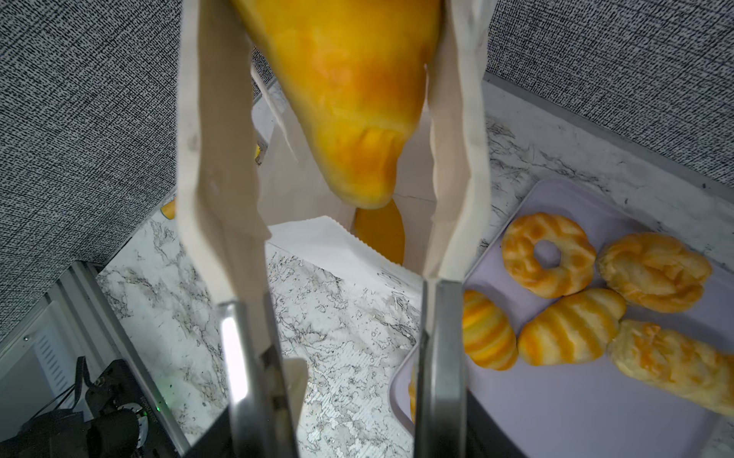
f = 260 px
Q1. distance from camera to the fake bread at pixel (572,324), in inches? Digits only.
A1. 11.4

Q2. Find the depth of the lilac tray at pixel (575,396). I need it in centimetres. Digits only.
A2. 29.8

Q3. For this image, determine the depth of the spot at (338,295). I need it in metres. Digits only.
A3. 0.385

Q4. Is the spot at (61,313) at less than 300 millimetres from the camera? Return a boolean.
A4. false

